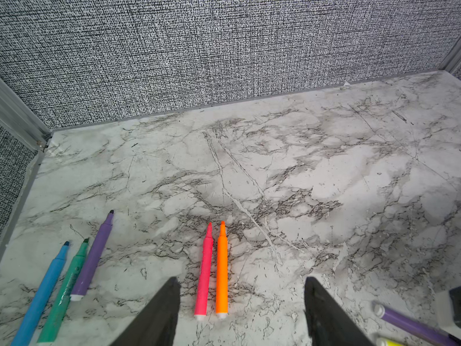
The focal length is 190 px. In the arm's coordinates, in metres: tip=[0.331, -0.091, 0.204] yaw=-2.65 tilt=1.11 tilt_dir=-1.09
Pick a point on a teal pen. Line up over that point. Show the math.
Teal pen: at (51, 328)
Going straight down, the gripper lands at: (238, 314)
Error right in the image ≈ -0.229 m
Error up in the image ≈ -0.012 m
Image right, in the arm's axes = (cos(yaw), sin(yaw)) = (cos(-2.65), sin(-2.65)) = (-0.882, -0.472)
Image up, in the arm's axes = (-sin(yaw), cos(yaw)) = (0.472, -0.882)
Move = error right · image right + error up · image up = -0.229 · (-0.882, -0.472) + (-0.012) · (0.472, -0.882) = (0.196, 0.119) m
New position = tip + move = (0.331, -0.091) + (0.196, 0.119) = (0.527, 0.028) m
Length of the move = √(0.196² + 0.119²) = 0.229 m
Already lined up (within 0.02 m)? 0.229 ≥ 0.02, so no
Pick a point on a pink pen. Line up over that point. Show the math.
Pink pen: at (207, 244)
Going straight down, the gripper lands at: (238, 314)
Error right in the image ≈ -0.046 m
Error up in the image ≈ 0.081 m
Image right, in the arm's axes = (cos(yaw), sin(yaw)) = (cos(-2.65), sin(-2.65)) = (-0.882, -0.472)
Image up, in the arm's axes = (-sin(yaw), cos(yaw)) = (0.472, -0.882)
Move = error right · image right + error up · image up = -0.046 · (-0.882, -0.472) + 0.081 · (0.472, -0.882) = (0.079, -0.050) m
New position = tip + move = (0.331, -0.091) + (0.079, -0.050) = (0.410, -0.141) m
Length of the move = √(0.079² + (-0.050)²) = 0.093 m
Already lined up (within 0.02 m)? 0.093 ≥ 0.02, so no
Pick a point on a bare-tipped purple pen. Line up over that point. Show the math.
Bare-tipped purple pen: at (91, 262)
Going straight down, the gripper lands at: (238, 314)
Error right in the image ≈ -0.209 m
Error up in the image ≈ 0.057 m
Image right, in the arm's axes = (cos(yaw), sin(yaw)) = (cos(-2.65), sin(-2.65)) = (-0.882, -0.472)
Image up, in the arm's axes = (-sin(yaw), cos(yaw)) = (0.472, -0.882)
Move = error right · image right + error up · image up = -0.209 · (-0.882, -0.472) + 0.057 · (0.472, -0.882) = (0.211, 0.048) m
New position = tip + move = (0.331, -0.091) + (0.211, 0.048) = (0.542, -0.043) m
Length of the move = √(0.211² + 0.048²) = 0.216 m
Already lined up (within 0.02 m)? 0.216 ≥ 0.02, so no
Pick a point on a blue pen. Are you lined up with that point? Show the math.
Blue pen: at (32, 317)
Going straight down, the gripper lands at: (238, 314)
Error right in the image ≈ -0.256 m
Error up in the image ≈ -0.002 m
Image right, in the arm's axes = (cos(yaw), sin(yaw)) = (cos(-2.65), sin(-2.65)) = (-0.882, -0.472)
Image up, in the arm's axes = (-sin(yaw), cos(yaw)) = (0.472, -0.882)
Move = error right · image right + error up · image up = -0.256 · (-0.882, -0.472) + (-0.002) · (0.472, -0.882) = (0.225, 0.123) m
New position = tip + move = (0.331, -0.091) + (0.225, 0.123) = (0.556, 0.032) m
Length of the move = √(0.225² + 0.123²) = 0.256 m
Lined up (within 0.02 m)? 0.256 ≥ 0.02, so no
